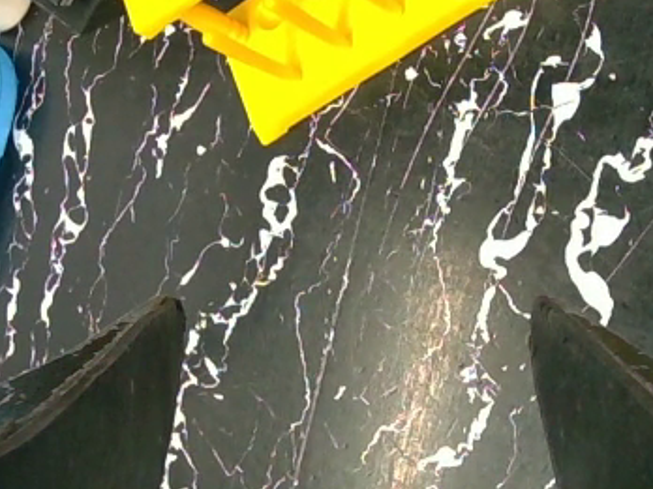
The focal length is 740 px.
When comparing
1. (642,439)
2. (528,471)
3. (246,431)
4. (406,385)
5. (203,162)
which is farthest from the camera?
(203,162)

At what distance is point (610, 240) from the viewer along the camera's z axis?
315mm

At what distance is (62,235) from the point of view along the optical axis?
48.7cm

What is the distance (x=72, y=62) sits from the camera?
49.5cm

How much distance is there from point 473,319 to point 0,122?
1.167 ft

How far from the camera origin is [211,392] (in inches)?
16.46

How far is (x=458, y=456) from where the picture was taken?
34.3 cm

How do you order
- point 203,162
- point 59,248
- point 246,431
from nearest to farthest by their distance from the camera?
point 246,431 → point 203,162 → point 59,248

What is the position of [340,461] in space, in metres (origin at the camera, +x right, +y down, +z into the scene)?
(0.007, 0.110, 0.375)

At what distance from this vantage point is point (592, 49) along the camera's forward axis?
1.062ft

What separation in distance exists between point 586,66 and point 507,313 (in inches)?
4.66

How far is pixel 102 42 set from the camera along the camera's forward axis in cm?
48.2

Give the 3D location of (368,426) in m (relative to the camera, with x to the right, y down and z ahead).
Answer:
(0.021, 0.090, 0.368)

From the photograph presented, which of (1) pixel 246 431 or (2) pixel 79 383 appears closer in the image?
(2) pixel 79 383

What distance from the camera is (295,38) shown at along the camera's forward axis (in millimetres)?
389

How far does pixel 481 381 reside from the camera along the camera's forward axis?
0.340 metres

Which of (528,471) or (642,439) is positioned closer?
(642,439)

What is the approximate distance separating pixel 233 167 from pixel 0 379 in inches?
9.09

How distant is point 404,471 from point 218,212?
0.175 meters

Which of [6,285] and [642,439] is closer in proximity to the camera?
[642,439]

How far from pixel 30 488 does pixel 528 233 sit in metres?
0.282

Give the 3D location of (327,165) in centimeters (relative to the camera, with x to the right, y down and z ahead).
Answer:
(0.1, -4.2, 39.0)

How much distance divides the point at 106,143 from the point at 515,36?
0.874ft
